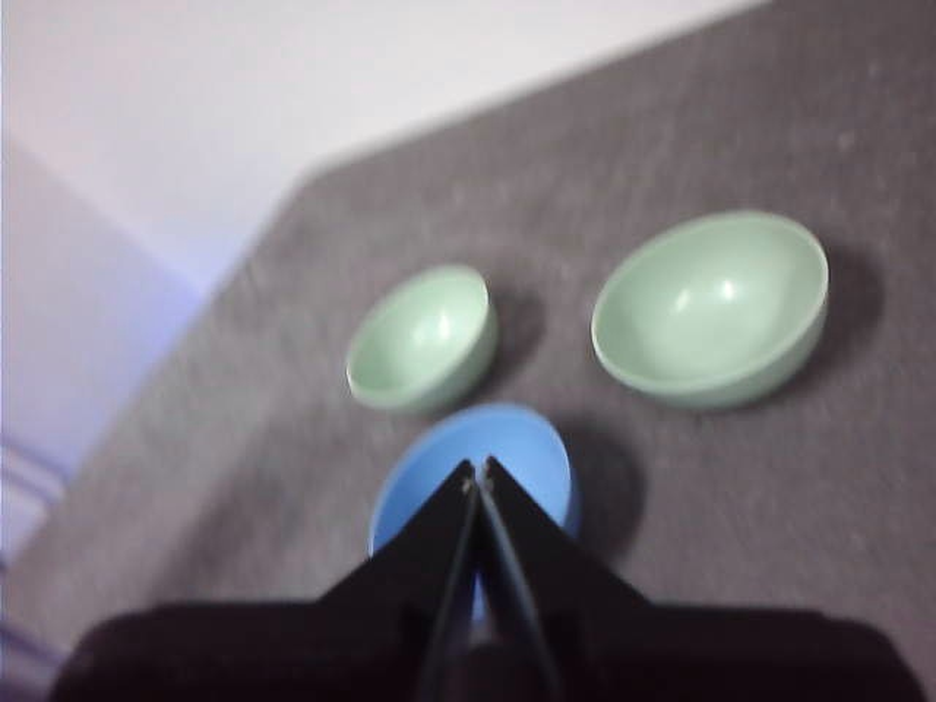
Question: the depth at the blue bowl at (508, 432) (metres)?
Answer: I'd say 0.425m.

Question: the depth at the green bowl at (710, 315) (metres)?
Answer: I'd say 0.446m.

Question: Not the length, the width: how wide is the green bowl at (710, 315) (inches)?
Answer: About 5.5in.

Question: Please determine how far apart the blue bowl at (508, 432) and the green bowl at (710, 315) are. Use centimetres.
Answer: Straight line: 15.8cm.

